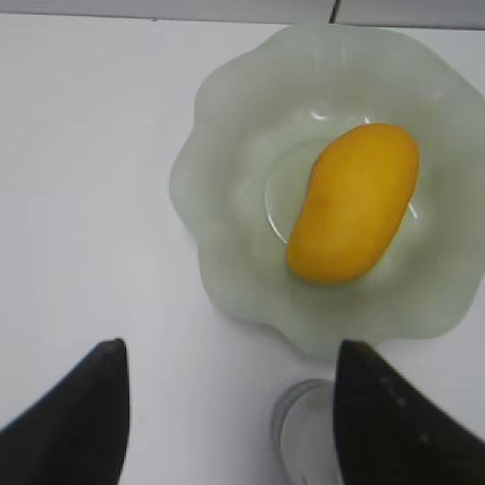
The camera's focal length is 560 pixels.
What lateral correction lines the TCP up with the mango? Tell me briefly. That's 8.2 centimeters to the right.
The mango is how far from the camera? Tell me briefly. I'd estimate 33.9 centimeters.
